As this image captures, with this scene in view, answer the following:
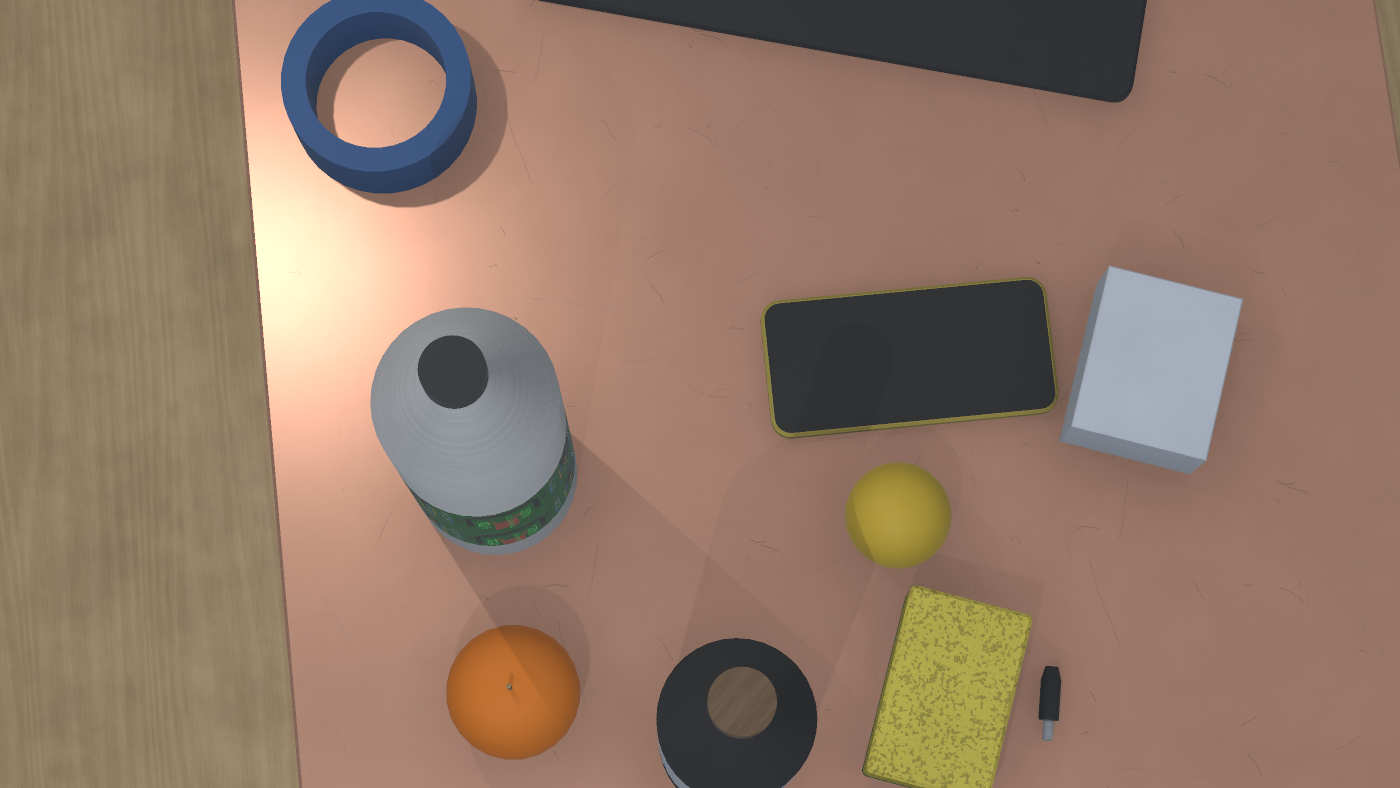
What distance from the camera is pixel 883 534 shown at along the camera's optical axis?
1498 mm

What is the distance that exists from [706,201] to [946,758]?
335mm

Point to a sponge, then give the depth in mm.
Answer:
(947, 692), 1496 mm

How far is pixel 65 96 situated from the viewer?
2252 mm

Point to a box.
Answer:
(1151, 370)

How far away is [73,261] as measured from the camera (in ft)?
7.312

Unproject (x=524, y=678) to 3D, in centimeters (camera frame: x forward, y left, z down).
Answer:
(147.0, 9.0, 14.6)

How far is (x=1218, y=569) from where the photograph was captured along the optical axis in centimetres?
154.8

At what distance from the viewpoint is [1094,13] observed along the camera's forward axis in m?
1.590

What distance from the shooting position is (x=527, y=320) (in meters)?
1.569

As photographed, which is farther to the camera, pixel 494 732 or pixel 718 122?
pixel 718 122

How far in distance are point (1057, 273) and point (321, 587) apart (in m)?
0.438

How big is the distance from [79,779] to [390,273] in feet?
2.453

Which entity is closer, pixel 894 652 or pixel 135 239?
pixel 894 652

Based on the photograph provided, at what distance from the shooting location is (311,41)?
1.546 m

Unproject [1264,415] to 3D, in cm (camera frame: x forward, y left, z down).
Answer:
(156.3, -30.9, 1.2)

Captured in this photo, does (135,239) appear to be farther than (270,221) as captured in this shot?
Yes

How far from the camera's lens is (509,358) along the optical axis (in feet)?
4.246

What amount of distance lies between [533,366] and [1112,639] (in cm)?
40.4
